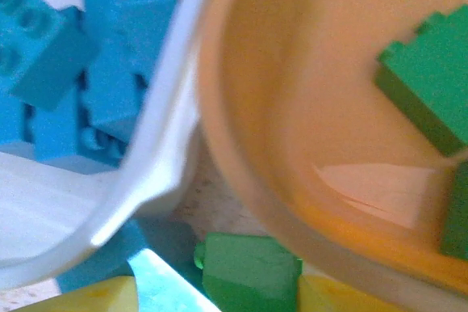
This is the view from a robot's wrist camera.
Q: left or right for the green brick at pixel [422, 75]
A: right
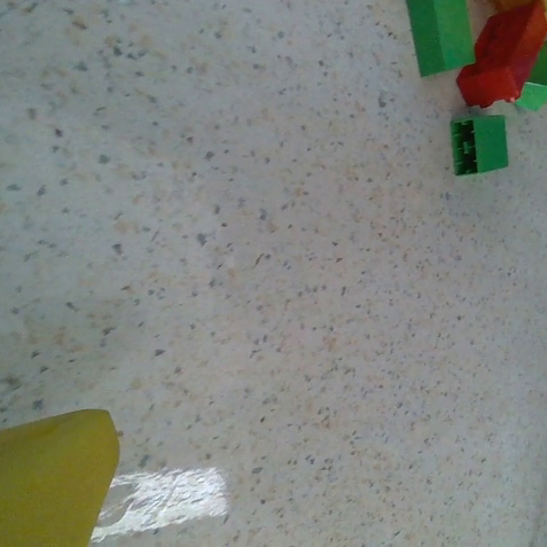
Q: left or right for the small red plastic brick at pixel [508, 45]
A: right
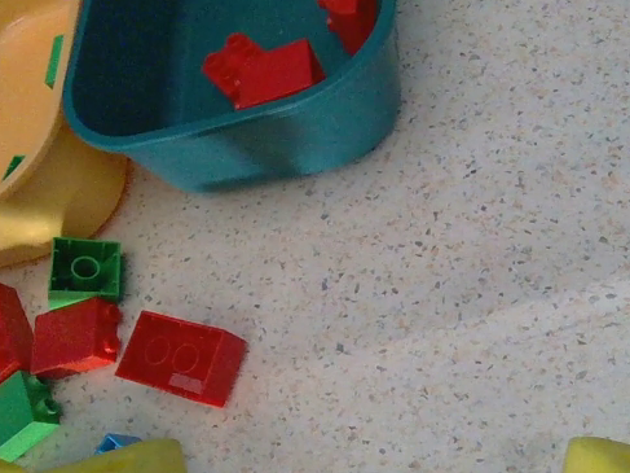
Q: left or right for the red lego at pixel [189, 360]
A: left
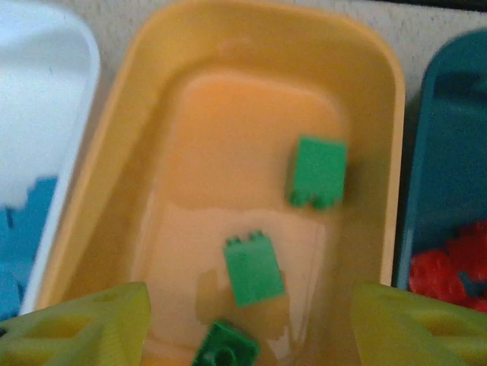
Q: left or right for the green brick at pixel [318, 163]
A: right
